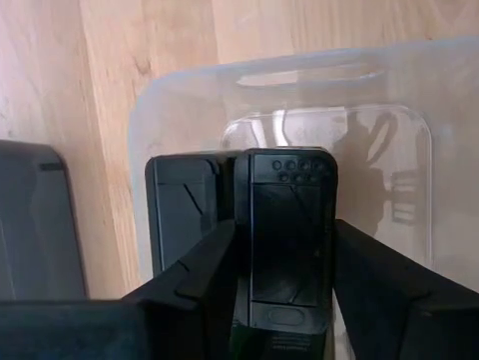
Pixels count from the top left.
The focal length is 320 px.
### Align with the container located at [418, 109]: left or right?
right

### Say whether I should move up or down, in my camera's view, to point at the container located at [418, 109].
up

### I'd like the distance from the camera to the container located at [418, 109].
around 17.2 cm

